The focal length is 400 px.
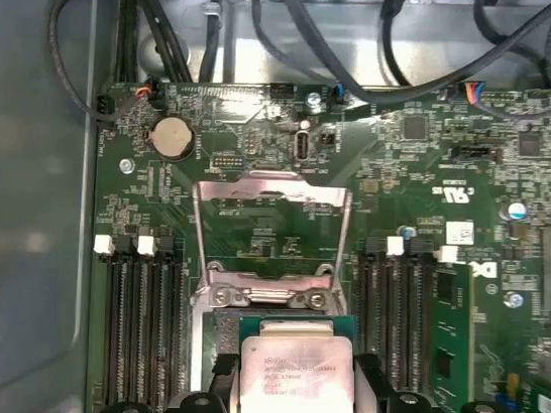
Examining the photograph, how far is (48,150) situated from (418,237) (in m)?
0.166

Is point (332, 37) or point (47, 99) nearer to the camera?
point (47, 99)

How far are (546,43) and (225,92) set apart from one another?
0.531 feet

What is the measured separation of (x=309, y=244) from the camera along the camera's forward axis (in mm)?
199

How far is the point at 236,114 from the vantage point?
206 mm

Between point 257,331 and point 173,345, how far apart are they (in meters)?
0.062

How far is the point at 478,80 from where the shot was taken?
216mm

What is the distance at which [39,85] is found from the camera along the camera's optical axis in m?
0.161

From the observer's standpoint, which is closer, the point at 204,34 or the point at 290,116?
the point at 290,116

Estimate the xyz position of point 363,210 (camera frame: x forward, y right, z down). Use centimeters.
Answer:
(20.1, 4.4, 0.2)

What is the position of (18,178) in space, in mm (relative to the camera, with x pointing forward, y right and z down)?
(149, -96, -10)

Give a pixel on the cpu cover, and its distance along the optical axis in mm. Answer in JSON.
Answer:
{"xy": [271, 181], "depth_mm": 200}

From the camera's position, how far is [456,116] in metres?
0.204

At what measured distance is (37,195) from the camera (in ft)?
0.528

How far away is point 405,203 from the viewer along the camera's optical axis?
0.201m

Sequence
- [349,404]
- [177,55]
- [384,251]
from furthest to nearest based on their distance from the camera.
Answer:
[177,55], [384,251], [349,404]

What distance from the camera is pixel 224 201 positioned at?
19.8 cm

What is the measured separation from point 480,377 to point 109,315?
185 mm
